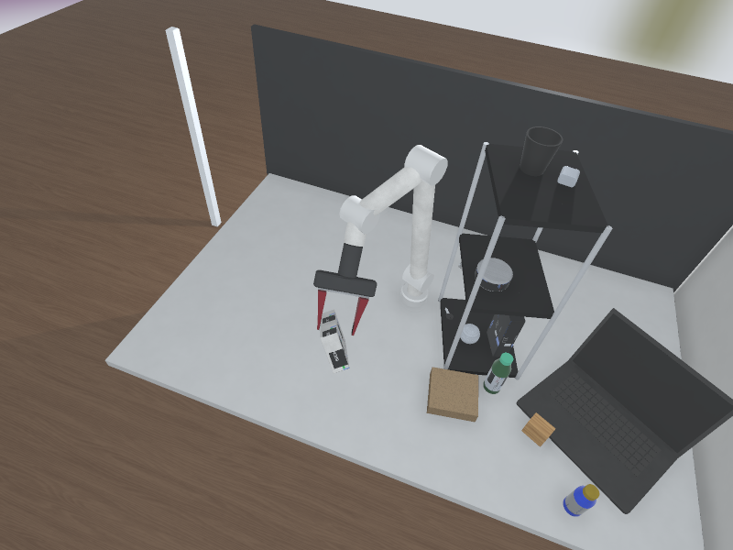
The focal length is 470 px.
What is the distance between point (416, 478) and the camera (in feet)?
3.548

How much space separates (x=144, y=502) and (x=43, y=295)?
117.2cm

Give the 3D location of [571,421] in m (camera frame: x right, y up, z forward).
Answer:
(0.524, -0.374, 1.191)

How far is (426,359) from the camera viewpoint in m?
1.298

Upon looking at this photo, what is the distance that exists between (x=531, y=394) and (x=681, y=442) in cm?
35.4

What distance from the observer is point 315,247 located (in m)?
1.561

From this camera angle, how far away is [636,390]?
1189 mm

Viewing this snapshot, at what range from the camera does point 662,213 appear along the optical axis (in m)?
1.381

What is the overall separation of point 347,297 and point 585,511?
81.1 cm

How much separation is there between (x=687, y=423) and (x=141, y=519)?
1.691 meters

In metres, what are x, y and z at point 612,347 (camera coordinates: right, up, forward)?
(0.643, -0.190, 1.215)

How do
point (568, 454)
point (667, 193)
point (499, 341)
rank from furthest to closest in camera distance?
point (667, 193)
point (499, 341)
point (568, 454)

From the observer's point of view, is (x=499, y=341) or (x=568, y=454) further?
(x=499, y=341)

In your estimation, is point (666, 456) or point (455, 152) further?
point (455, 152)

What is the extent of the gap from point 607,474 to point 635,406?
0.663ft

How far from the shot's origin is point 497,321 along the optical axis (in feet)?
4.179

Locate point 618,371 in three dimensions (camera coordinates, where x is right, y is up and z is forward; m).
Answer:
(0.657, -0.252, 1.215)

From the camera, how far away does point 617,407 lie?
4.021ft

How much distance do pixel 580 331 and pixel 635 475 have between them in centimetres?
42.5

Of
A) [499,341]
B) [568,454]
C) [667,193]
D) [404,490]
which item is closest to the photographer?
[568,454]

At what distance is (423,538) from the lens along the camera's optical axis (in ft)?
5.326

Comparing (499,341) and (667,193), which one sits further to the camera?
(667,193)

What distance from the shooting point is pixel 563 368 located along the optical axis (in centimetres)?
129.6
